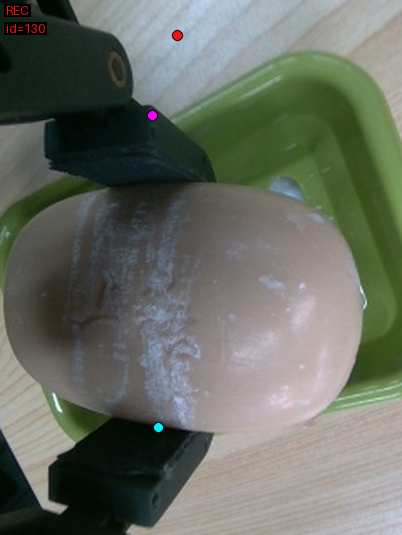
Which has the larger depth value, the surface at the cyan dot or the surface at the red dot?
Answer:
surface at the red dot
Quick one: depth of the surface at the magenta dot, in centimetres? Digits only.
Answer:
6.7
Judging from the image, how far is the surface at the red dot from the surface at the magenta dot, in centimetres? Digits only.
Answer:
8.5
